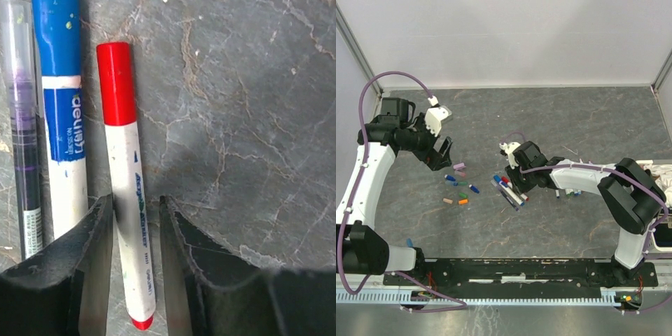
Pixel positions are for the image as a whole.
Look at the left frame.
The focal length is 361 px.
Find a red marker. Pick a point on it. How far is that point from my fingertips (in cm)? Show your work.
Where the fingertips would meet: at (136, 203), depth: about 15.0 cm
Red marker: at (124, 153), depth: about 14.0 cm
Forward = object depth - fingertip depth = 14.0 - 15.0 = -1.0 cm
Right of the fingertips: about -0.5 cm
Down from the fingertips: about -2.0 cm
Straight-line distance = sqrt(forward^2 + right^2 + down^2) = sqrt((-1.0)^2 + (-0.5)^2 + (-2.0)^2) = 2.3 cm
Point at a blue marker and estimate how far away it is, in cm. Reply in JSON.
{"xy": [64, 128], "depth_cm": 13.6}
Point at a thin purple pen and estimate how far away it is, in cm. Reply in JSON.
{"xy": [24, 144], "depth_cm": 14.6}
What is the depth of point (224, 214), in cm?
15.1
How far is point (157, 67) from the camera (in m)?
0.138
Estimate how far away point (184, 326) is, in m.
0.067
